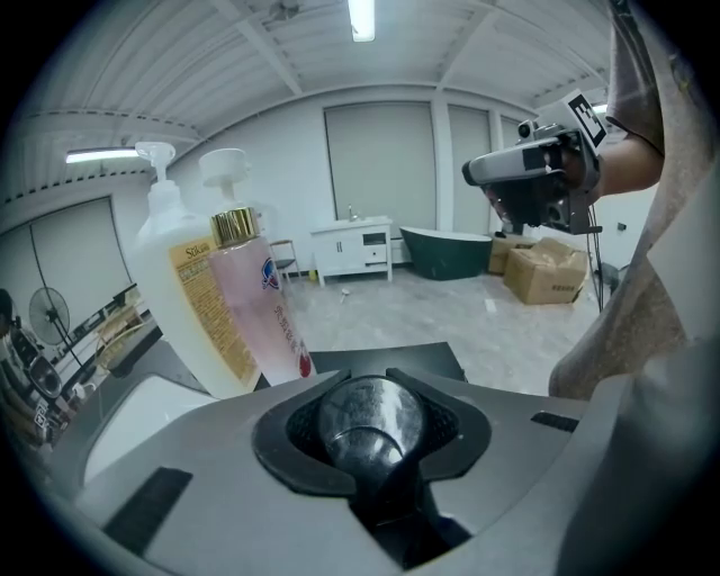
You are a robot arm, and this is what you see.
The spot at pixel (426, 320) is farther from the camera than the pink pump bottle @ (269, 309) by 1.32 meters.
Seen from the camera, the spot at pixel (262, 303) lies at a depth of 0.12 meters.
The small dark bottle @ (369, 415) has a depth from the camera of 0.07 meters.
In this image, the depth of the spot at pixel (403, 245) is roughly 2.55 meters.
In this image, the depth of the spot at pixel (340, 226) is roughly 2.07 meters.
